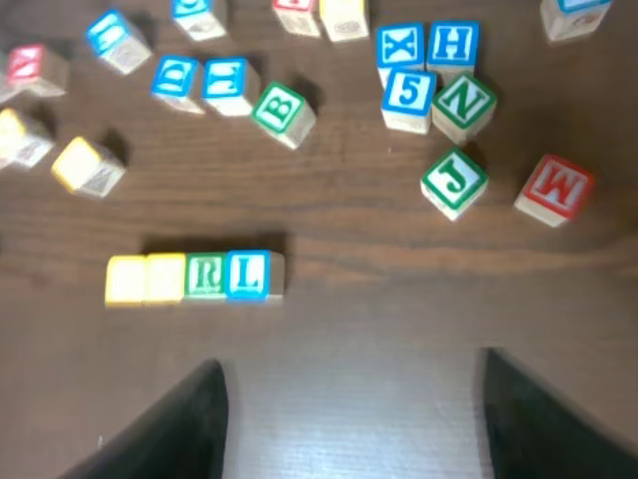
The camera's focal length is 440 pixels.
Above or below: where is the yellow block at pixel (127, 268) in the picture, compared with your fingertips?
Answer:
above
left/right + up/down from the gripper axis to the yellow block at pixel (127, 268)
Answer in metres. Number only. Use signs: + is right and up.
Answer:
[-0.151, -0.080]
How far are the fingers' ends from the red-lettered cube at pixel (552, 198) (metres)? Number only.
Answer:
0.206
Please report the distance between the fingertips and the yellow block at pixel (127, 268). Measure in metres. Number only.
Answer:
0.260
